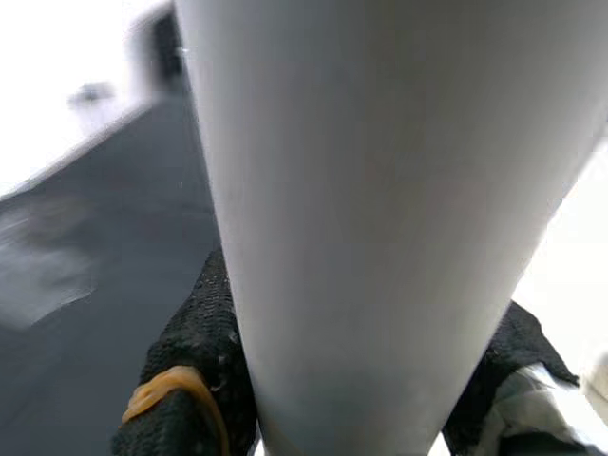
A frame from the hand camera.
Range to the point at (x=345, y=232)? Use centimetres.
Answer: Approximately 4.8 cm.
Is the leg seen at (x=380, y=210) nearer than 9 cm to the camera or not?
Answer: Yes.
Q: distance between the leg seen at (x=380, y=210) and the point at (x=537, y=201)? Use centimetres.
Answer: Approximately 2.0 cm.
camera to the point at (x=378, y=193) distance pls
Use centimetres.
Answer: Approximately 4.5 cm.
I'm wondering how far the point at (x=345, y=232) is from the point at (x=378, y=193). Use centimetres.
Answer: Approximately 0.6 cm.
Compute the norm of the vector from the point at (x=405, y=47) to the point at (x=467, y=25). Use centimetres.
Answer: Approximately 0.6 cm.
